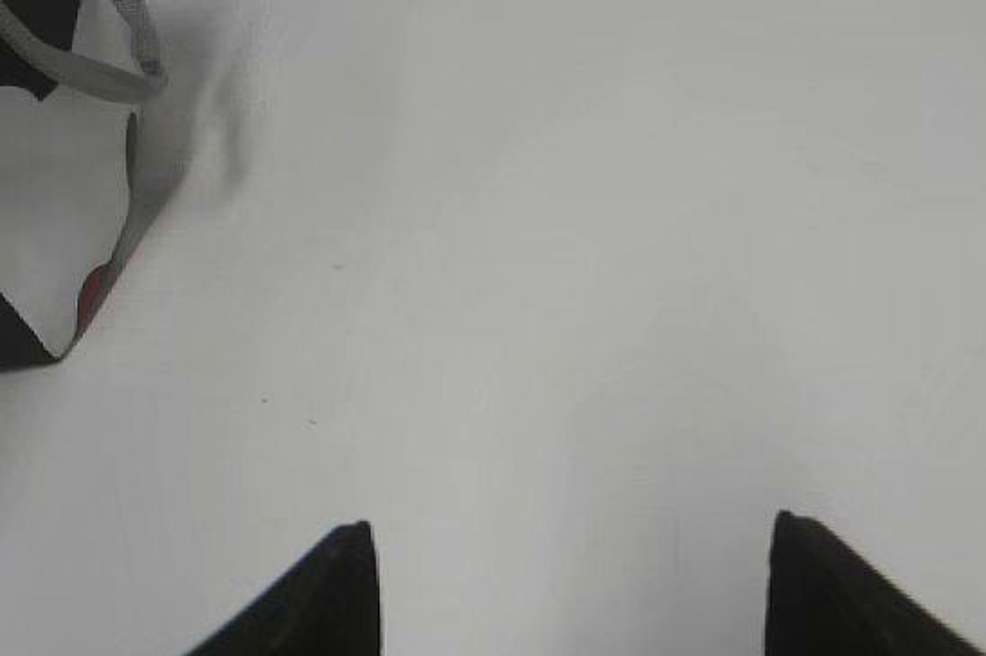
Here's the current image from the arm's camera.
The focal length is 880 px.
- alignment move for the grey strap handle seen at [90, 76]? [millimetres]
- left 204 mm / up 41 mm
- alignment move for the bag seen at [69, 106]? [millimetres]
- left 222 mm / up 27 mm
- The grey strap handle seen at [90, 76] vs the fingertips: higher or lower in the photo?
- higher
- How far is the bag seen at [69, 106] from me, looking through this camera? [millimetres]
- 406 mm
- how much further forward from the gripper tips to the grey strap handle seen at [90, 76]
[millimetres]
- 319 mm
